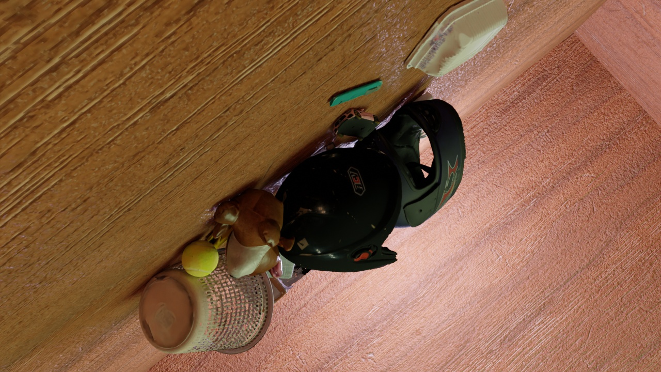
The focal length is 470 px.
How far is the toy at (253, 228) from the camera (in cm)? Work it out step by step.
Edges: (253, 189), (253, 274)
Actual span ~ 15.0 cm
Apparent span = 274 - 189 = 85 px
Depth = focal length * actual span / apparent span = 470 * 15.0 / 85 = 82.9 cm
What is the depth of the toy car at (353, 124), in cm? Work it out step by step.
Edges: (333, 124), (379, 124)
Actual span ~ 8.3 cm
Apparent span = 379 - 333 = 46 px
Depth = focal length * actual span / apparent span = 470 * 8.3 / 46 = 84.8 cm
